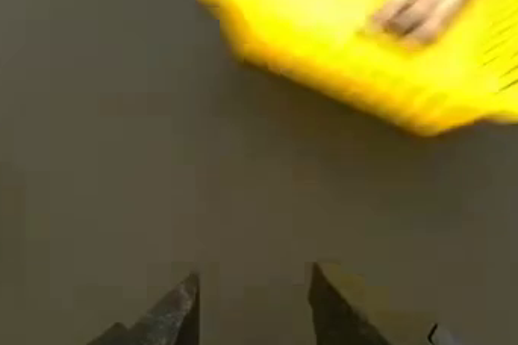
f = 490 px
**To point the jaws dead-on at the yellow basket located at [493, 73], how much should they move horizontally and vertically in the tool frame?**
Move the gripper 0.091 m right and 0.039 m up.

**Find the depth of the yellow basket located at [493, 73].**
About 0.168 m from the camera.

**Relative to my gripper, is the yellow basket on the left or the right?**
Going by the photo, right.

